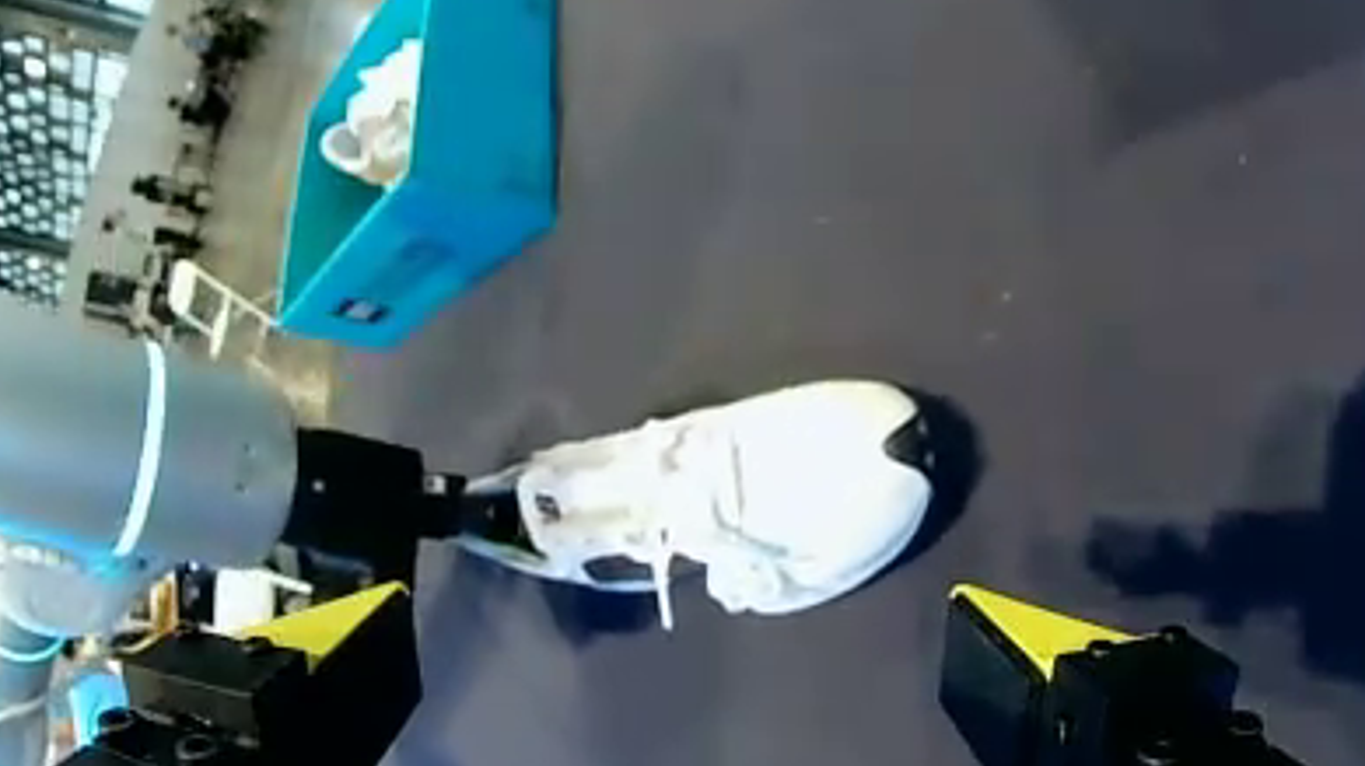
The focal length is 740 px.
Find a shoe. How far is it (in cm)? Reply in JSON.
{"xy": [785, 494], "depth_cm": 31.0}
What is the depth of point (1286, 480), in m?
0.215
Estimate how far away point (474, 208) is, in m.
0.564
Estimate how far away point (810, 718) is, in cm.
35.4
